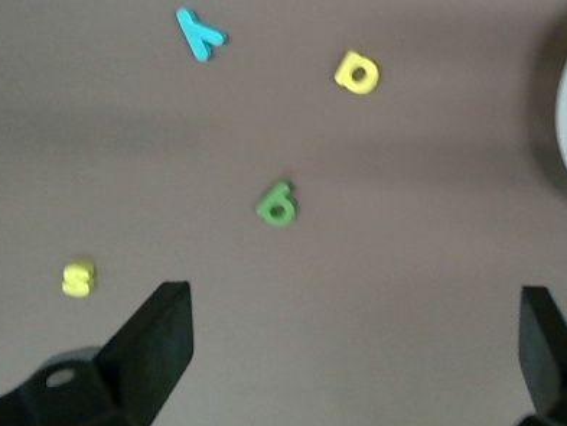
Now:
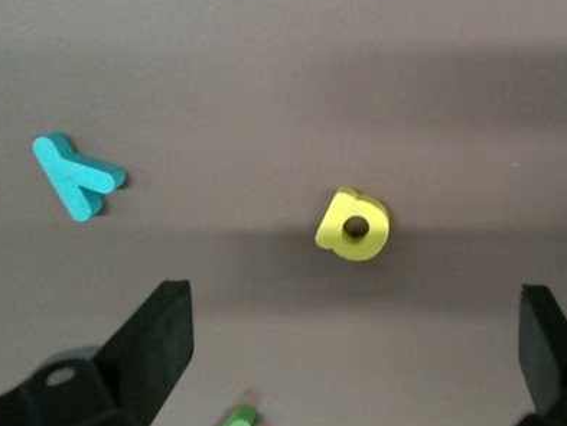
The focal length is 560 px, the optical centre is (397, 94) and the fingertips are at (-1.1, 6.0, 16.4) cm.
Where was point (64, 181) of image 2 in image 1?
[193, 36]
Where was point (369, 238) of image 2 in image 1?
[367, 81]
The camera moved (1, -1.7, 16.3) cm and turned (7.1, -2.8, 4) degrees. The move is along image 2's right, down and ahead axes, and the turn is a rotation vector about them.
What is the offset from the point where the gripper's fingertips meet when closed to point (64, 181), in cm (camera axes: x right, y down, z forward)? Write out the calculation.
In image 1: (193, 36)
Lens distortion: small
Corrected for the turn = (193, 36) rotated by (-7.1, 2.8, -4) degrees = (223, 119)
Parallax in x = 223 - 64 = 159 px
Pixels from centre = 223 - 397 = -174 px
Depth = (focal length · move right - pixels from centre · move ahead) / parallax = (560 · 1 - (-174) · 16.3) / 159 = (560 - (-2836.2)) / 159 = 3396.2 / 159 = 21.4 cm
Right of the camera ≈ -12.9 cm
Down from the camera ≈ 3.3 cm
Offset = (right, down, depth) - fingertips = (-12.9, 3.3, 21.4) - (-1.1, 6.0, 16.4) = (-11.8, -2.7, 5.0) cm
Between the fingers? no
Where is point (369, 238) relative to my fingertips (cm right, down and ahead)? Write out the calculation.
In image 1: (367, 81)
Lens distortion: small
Corrected for the turn = (367, 81) rotated by (-7.1, 2.8, -4) degrees = (396, 152)
Parallax in y = 152 - 238 = -86 px
Pixels from centre = 152 - 94 = 58 px
Depth = (focal length · move down - pixels from centre · move ahead) / parallax = (560 · (-1.7) - 58 · 16.3) / (-86) = (-952 - 945.4) / (-86) = -1897.4 / (-86) = 22.1 cm
Right of the camera = (x - centre x) · depth / focal length = (369 - 397) · 22.1 / 560 = -1.1 cm
Down from the camera = (y - centre y) · depth / focal length = (238 - 94) · 22.1 / 560 = 5.7 cm
Offset = (right, down, depth) - fingertips = (-1.1, 5.7, 22.1) - (-1.1, 6.0, 16.4) = (0.0, -0.3, 5.7) cm
Between the fingers? no
